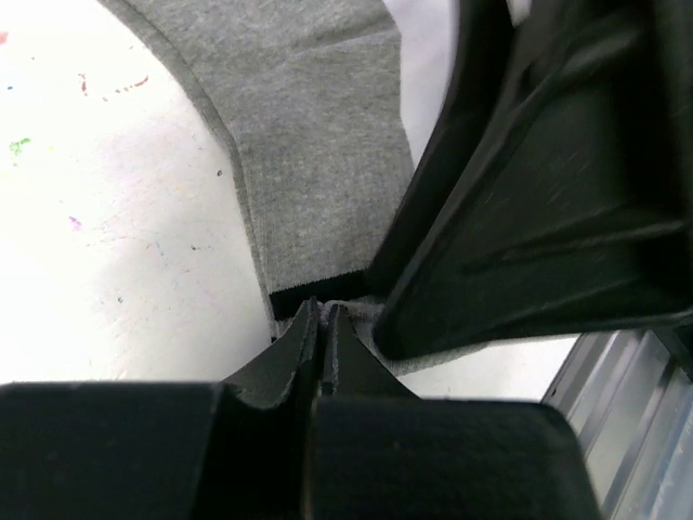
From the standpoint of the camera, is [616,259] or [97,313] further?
[97,313]

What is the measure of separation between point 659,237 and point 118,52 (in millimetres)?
181

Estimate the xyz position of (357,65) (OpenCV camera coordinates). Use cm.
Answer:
(0.6, -8.9, 19.1)

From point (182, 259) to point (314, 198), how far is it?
0.056 meters

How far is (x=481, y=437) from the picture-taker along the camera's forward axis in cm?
3.2

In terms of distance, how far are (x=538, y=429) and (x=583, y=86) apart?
81 millimetres

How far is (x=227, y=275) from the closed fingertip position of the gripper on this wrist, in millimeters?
39

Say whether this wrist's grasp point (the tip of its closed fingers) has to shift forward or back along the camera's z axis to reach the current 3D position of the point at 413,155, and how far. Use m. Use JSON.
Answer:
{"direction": "forward", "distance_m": 0.044}

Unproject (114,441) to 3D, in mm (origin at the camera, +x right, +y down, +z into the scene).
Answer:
(-17, 13, 31)

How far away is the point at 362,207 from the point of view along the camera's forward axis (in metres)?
0.175

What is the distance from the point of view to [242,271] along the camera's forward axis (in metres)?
0.156

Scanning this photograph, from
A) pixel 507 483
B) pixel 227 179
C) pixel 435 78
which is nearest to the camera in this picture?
pixel 507 483

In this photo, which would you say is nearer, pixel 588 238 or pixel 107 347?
pixel 588 238

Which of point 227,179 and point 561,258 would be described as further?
point 227,179

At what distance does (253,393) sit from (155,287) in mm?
87

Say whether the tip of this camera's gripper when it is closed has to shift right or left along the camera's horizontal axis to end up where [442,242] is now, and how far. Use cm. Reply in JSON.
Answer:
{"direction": "right", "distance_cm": 3.0}

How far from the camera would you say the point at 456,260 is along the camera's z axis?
4.19 inches

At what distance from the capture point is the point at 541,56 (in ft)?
0.267

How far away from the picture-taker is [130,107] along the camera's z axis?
0.151 m

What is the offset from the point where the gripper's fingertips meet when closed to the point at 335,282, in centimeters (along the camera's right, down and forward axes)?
(0.2, -1.0, 1.4)

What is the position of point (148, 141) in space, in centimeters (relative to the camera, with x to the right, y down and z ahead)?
(-7.1, -4.4, 15.1)

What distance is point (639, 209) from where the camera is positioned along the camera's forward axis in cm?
9.5

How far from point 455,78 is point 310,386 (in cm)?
11.2

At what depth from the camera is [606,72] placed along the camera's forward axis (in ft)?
0.278

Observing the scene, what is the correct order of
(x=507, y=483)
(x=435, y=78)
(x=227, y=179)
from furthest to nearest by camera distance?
(x=435, y=78), (x=227, y=179), (x=507, y=483)

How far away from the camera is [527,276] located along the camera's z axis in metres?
0.106
